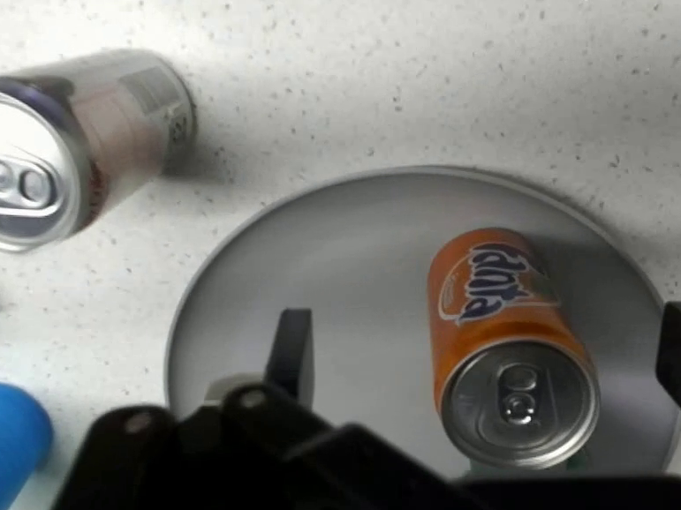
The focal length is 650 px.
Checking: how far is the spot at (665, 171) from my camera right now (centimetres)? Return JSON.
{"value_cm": 28.8}
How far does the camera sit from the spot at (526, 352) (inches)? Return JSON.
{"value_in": 8.4}
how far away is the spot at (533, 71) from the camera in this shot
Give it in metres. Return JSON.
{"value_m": 0.278}
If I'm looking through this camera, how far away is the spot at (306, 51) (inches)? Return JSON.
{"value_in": 11.3}
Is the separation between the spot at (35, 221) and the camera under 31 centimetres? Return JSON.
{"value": true}
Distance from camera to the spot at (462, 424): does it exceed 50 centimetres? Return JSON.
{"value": false}
